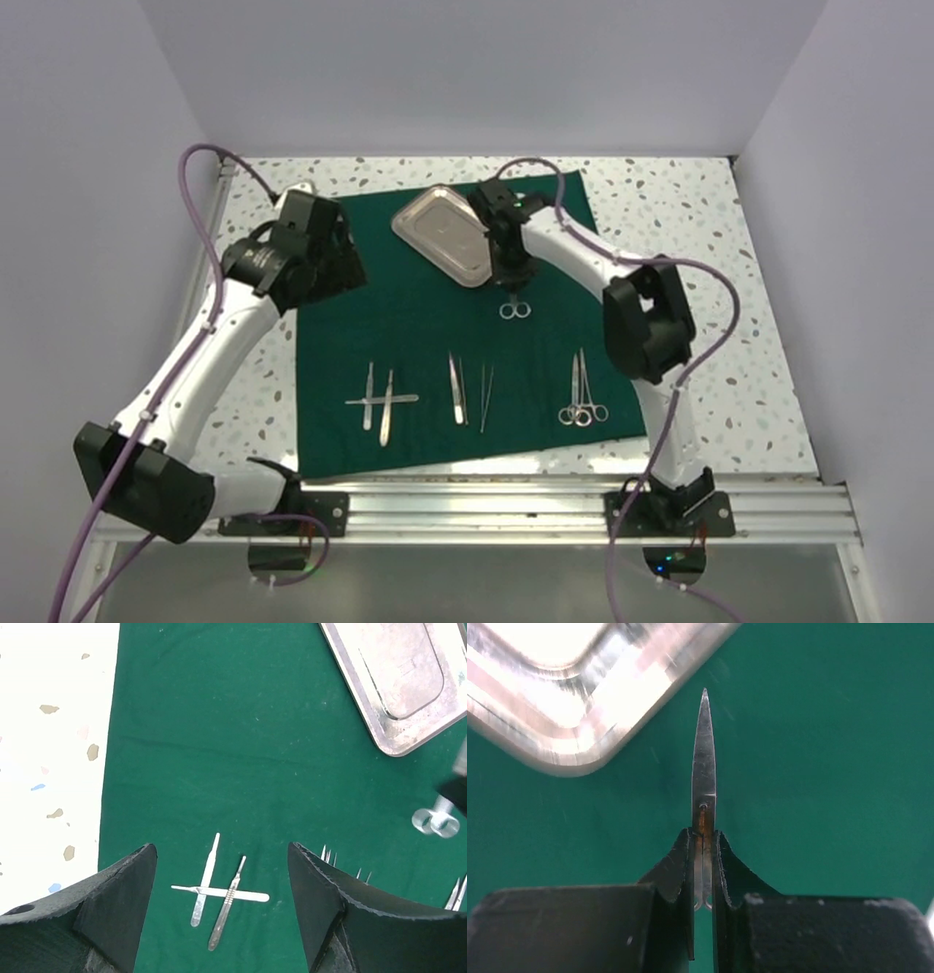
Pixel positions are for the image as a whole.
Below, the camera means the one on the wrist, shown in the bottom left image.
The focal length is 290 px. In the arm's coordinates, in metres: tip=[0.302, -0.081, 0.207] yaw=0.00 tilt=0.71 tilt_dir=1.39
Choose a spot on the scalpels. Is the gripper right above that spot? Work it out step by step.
Scalpels: pixel (219, 892)
Going straight down, the gripper lands at: (204, 797)
Gap right in the picture ≈ 0.017 m
Gap up in the picture ≈ -0.121 m
Picture right, in the arm's axes = (cos(yaw), sin(yaw)) = (cos(0.00), sin(0.00)) = (1.000, 0.000)
Picture up, in the arm's axes = (-sin(yaw), cos(yaw)) = (0.000, 1.000)
Move = gap right × picture right + gap up × picture up = 0.017 × (1.000, 0.000) + (-0.121) × (0.000, 1.000) = (0.017, -0.121) m
Goal = tip + move = (0.302, -0.081) + (0.017, -0.121) = (0.319, -0.202) m
Length of the move = √(0.017² + (-0.121)²) = 0.122 m
Lined up (within 0.02 m)? 0.122 ≥ 0.02, so no
